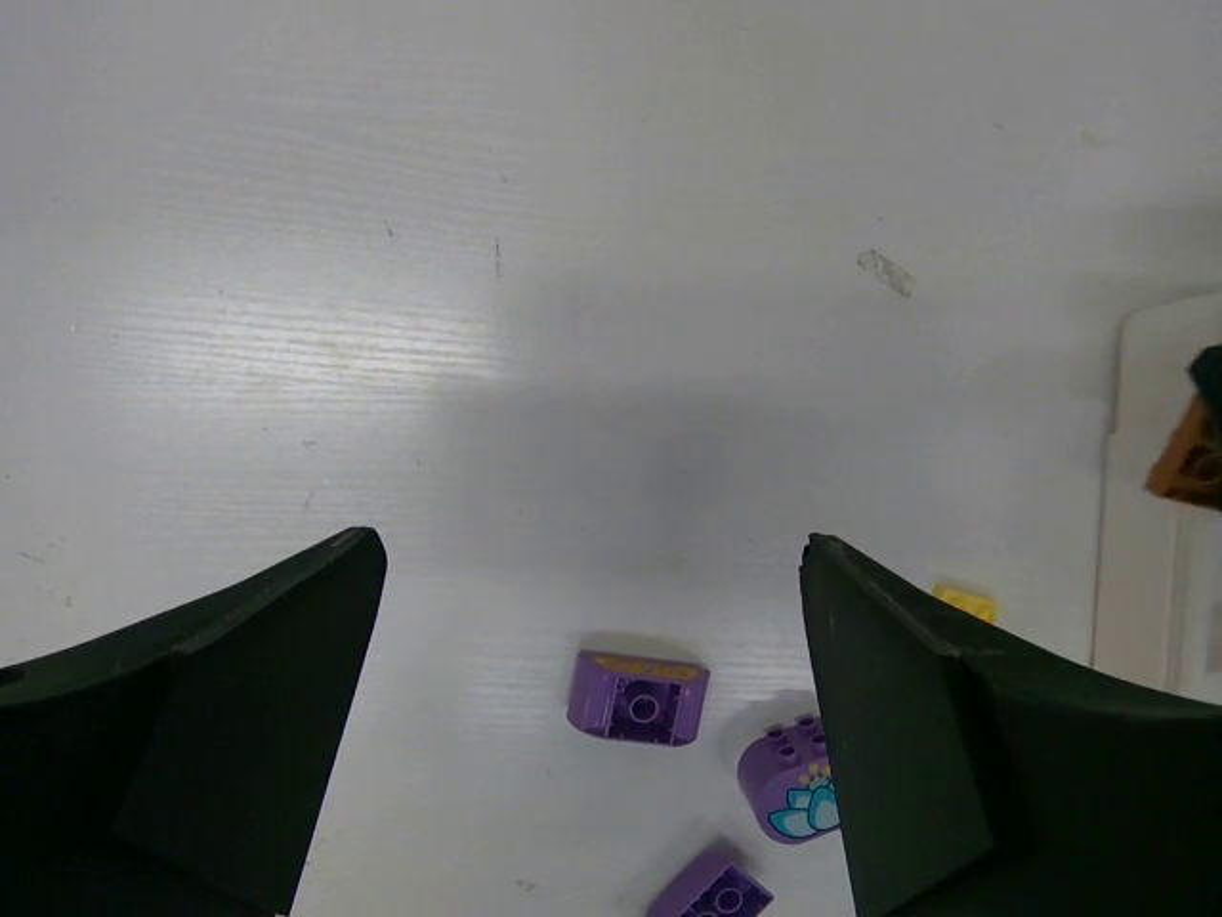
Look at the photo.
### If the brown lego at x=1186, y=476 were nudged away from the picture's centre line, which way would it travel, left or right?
right

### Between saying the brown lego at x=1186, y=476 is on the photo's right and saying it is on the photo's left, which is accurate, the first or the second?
the first

